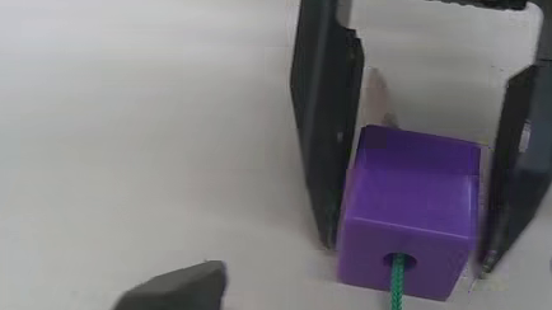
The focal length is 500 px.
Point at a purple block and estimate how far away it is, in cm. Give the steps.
Position in the image: (407, 225)
Endpoints: (345, 202), (479, 225)
Apparent size = √((479 - 345)² + (225 - 202)²) = 136 px
Real size ≈ 2.8 cm
Distance = focal length · real size / apparent size = 500 · 2.8 / 136 = 10.3 cm
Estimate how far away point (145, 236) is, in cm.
12.8
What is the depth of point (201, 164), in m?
0.143
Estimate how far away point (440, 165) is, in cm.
11.3
